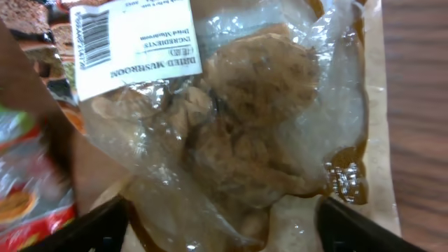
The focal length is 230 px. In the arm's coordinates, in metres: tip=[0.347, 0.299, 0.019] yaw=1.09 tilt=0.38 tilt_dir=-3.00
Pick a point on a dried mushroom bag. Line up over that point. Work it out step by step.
Dried mushroom bag: at (253, 120)
Spot straight below the gripper: (223, 203)
Offset right in the picture ≈ 0.011 m
Offset up in the picture ≈ 0.036 m
Picture right, in the arm's axes = (cos(yaw), sin(yaw)) = (cos(1.09), sin(1.09)) = (0.462, 0.887)
Picture up, in the arm's axes = (-sin(yaw), cos(yaw)) = (-0.887, 0.462)
Move = offset right × picture right + offset up × picture up = 0.011 × (0.462, 0.887) + 0.036 × (-0.887, 0.462) = (-0.027, 0.026) m
Target = tip + move = (0.347, 0.299) + (-0.027, 0.026) = (0.320, 0.325) m
Length of the move = √((-0.027)² + 0.026²) = 0.037 m
Lined up before the move (within 0.02 m)? 0.037 ≥ 0.02, so no
